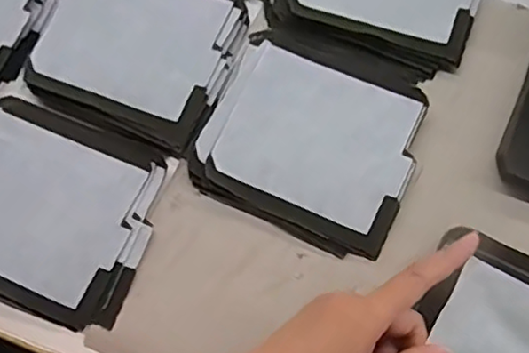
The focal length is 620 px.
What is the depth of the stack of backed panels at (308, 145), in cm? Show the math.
Opposite edges: (223, 93), (408, 184)
Physical size ≈ 15.0 cm
Size in pixels = √((408 - 223)² + (184 - 93)²) = 206 px
Depth = focal length × physical size / size in pixels = 620 × 15.0 / 206 = 45.1 cm
